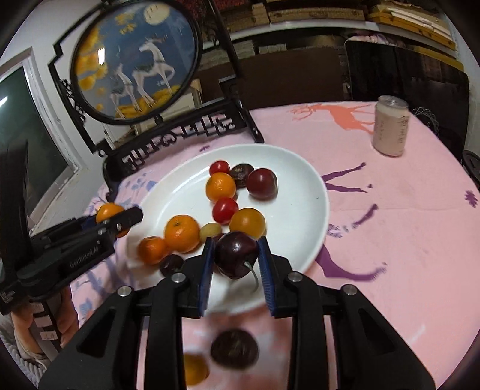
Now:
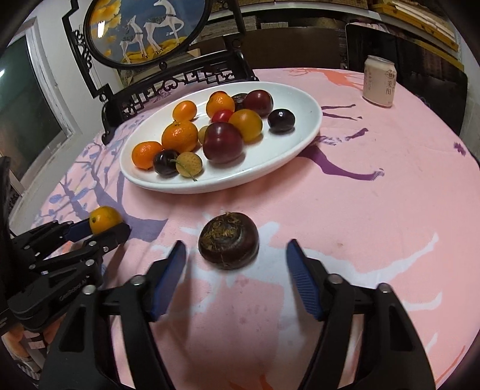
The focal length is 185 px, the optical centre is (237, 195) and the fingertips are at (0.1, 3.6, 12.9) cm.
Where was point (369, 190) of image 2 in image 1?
[367, 294]
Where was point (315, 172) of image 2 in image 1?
[316, 276]
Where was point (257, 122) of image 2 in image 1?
[259, 224]
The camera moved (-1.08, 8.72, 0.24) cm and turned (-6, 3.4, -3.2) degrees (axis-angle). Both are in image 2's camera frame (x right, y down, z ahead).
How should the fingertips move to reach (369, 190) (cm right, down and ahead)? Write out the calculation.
Same point in image 1: (367, 294)
Lens distortion: too large to triangulate
Depth ≈ 13.3 cm
Right of the camera ≈ 11.6 cm
Down from the camera ≈ -0.4 cm
Offset = (right, down, depth) - fingertips = (11.6, -0.4, 13.3) - (0.1, 3.6, 12.9) = (11.5, -4.0, 0.4) cm
Between the fingers? no
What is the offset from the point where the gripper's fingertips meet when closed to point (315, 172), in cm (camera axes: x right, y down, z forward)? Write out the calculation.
Same point in image 1: (316, 276)
Lens distortion: too large to triangulate
Depth ≈ 16.2 cm
Right of the camera ≈ 7.3 cm
Down from the camera ≈ -2.2 cm
Offset = (right, down, depth) - fingertips = (7.3, -2.2, 16.2) - (0.1, 3.6, 12.9) = (7.2, -5.8, 3.3) cm
Between the fingers? no
